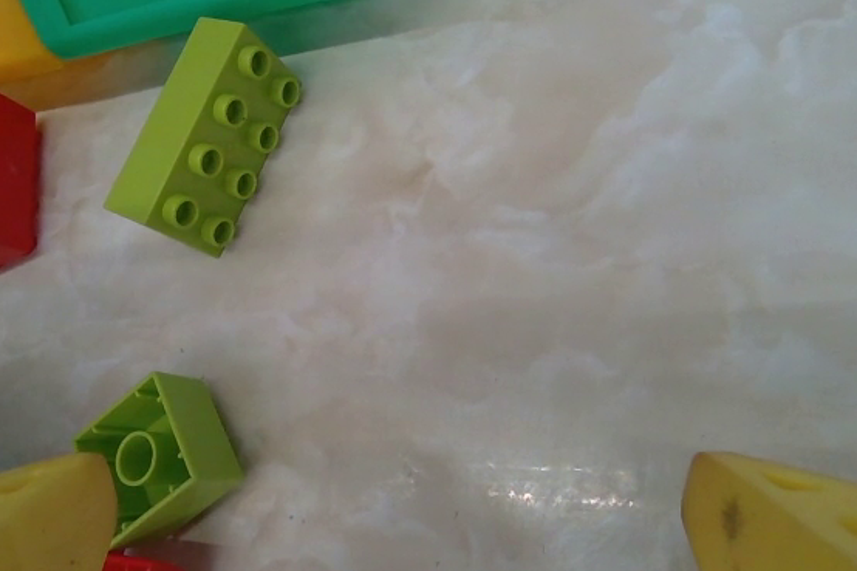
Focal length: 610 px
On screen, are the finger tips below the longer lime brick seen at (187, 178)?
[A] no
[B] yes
B
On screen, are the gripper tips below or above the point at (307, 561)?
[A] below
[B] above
B
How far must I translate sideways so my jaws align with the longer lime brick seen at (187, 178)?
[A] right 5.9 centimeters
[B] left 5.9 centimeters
B
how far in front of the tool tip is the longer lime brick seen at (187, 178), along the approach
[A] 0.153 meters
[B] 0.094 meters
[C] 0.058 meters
B
